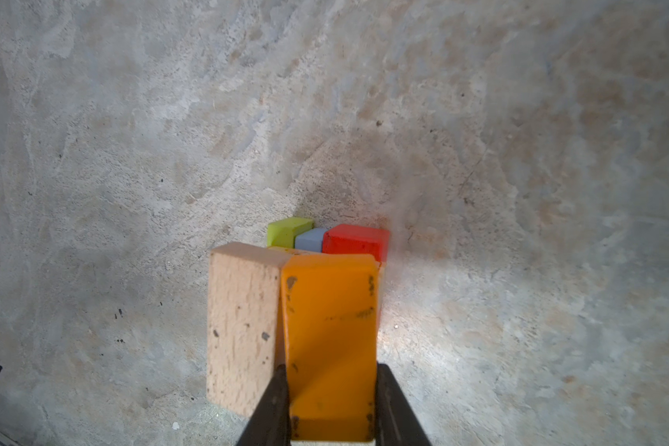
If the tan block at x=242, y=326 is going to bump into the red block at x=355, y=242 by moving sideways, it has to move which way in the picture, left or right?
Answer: Right.
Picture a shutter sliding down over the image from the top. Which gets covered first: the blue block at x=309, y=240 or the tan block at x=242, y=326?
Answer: The blue block.
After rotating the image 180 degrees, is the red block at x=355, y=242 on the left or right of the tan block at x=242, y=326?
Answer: Left.
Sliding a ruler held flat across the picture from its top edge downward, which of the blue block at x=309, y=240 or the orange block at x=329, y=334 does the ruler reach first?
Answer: The blue block.
